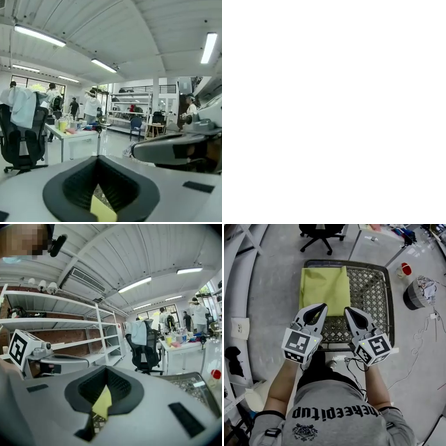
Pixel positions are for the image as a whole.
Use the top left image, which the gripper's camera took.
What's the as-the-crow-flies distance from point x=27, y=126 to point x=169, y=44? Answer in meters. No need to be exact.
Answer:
Around 3.3 m
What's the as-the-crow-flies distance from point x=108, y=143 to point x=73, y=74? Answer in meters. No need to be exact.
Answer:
Around 3.6 m
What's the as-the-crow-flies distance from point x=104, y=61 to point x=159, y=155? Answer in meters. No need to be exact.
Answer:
Around 3.8 m
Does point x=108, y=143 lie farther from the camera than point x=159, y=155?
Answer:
Yes
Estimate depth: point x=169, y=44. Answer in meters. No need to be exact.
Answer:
Around 2.1 m
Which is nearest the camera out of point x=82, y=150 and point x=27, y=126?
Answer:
Point x=27, y=126
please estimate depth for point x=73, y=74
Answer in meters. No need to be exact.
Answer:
Around 4.3 m
